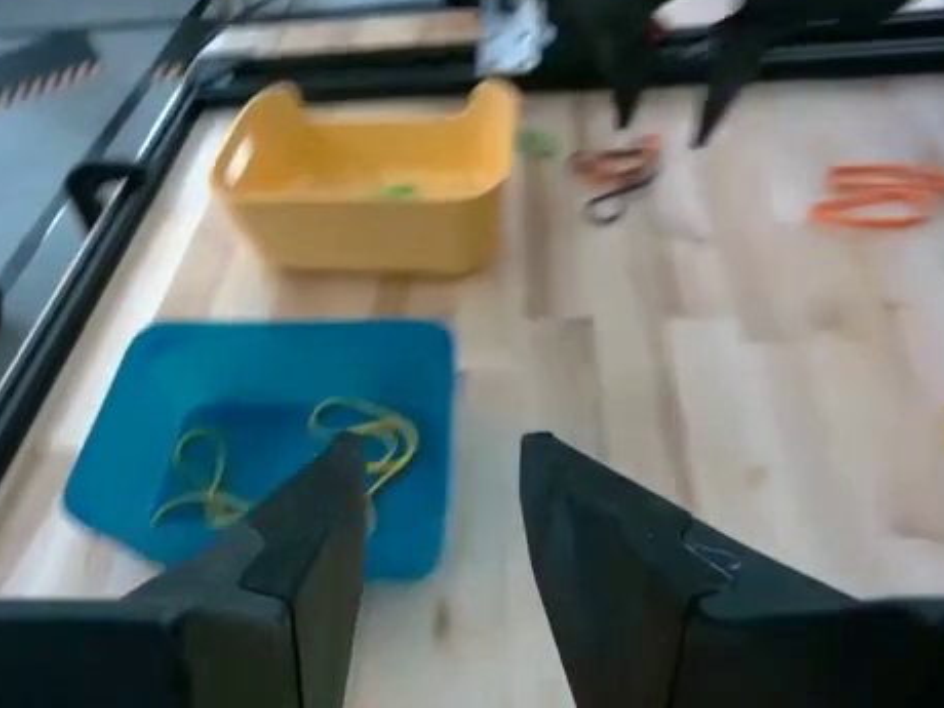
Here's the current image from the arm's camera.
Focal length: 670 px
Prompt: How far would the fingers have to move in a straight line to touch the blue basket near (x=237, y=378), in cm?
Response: Roughly 31.2 cm.

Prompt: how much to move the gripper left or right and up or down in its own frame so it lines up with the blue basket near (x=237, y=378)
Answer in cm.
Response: 10.2 cm left and 10.2 cm down.

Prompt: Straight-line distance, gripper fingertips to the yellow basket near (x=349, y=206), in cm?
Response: Roughly 32.9 cm.

